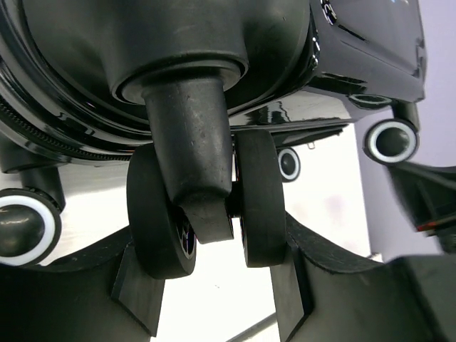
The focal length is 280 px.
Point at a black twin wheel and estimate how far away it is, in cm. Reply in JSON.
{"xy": [260, 200], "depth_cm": 9.3}
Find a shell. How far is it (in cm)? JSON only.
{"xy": [214, 43], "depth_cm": 7.9}
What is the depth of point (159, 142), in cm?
8.5
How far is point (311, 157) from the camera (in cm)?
56.7
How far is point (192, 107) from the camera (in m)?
0.08
